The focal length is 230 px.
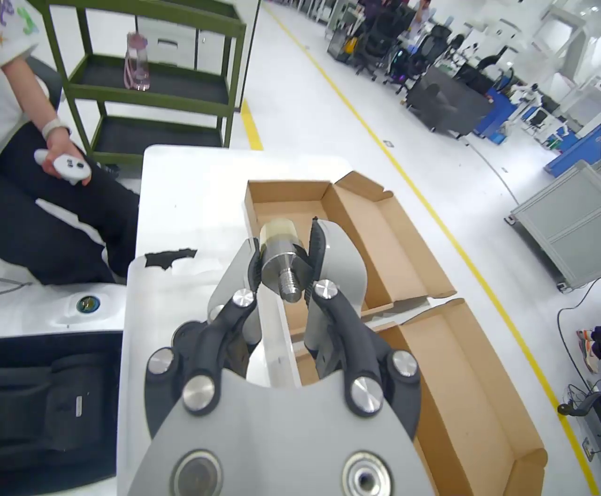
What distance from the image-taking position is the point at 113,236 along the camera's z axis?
63.8 centimetres

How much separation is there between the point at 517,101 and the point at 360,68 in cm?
261.6

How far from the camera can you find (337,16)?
3.872 m

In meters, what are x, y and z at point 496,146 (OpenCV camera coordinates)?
(3.478, -1.572, 3.603)

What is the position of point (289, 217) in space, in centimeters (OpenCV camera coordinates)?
(-1.1, -4.8, 53.7)

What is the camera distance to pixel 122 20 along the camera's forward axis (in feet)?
7.337

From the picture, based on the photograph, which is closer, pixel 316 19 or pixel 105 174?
pixel 105 174

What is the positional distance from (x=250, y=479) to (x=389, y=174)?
2.183 m

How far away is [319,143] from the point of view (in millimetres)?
1909

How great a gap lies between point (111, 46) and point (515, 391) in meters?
3.277

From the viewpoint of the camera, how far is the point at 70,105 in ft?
2.673

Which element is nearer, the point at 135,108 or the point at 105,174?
the point at 105,174

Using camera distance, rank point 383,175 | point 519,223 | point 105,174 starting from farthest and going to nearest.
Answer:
point 519,223 > point 383,175 > point 105,174

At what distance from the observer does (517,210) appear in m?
2.011

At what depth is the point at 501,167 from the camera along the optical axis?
3.066 m

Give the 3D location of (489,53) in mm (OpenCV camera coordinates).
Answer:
(2341, -2195, 2382)

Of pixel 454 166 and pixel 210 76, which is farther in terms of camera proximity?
pixel 454 166

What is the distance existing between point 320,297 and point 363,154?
7.149 feet

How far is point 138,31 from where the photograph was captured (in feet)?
4.234

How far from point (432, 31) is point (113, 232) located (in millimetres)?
4768

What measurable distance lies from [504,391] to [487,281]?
1.492 metres

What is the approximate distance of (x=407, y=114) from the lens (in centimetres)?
304.9

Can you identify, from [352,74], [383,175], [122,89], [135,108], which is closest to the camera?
[122,89]
